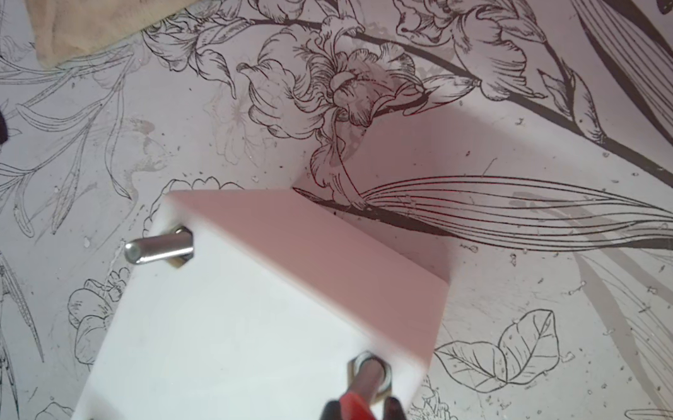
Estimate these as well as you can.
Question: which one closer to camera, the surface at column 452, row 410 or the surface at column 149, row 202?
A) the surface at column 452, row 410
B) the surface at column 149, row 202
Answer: A

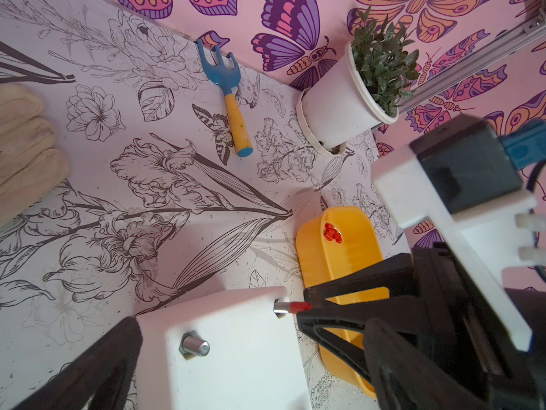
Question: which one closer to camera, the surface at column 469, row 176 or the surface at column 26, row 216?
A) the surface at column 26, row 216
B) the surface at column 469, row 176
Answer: B

